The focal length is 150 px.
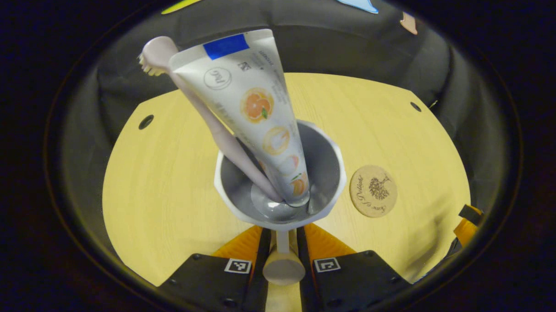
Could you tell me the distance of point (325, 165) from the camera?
107 millimetres

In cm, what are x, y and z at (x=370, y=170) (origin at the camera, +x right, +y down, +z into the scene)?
(14.3, 2.6, 19.4)

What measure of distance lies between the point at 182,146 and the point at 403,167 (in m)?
0.41

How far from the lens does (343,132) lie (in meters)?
0.23

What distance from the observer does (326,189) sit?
0.10 metres

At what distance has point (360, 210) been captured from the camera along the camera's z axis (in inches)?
6.71

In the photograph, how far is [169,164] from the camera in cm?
20.8

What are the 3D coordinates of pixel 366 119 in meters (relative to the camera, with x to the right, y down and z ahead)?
(0.180, -0.086, 0.252)

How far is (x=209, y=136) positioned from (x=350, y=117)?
26.7 centimetres

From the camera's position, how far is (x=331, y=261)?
61mm

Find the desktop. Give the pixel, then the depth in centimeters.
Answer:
(168, 180), 19.3 centimeters

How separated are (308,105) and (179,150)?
26.2 centimetres

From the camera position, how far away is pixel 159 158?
213 mm

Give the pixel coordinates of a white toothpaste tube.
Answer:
[255,111]

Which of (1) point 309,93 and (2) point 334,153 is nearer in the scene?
(2) point 334,153

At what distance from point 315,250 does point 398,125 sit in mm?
351

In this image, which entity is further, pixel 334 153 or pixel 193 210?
pixel 193 210

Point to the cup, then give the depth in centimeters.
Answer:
[324,171], 11.0 centimeters

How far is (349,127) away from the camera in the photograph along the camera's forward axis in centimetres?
23.7

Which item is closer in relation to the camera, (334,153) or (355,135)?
(334,153)
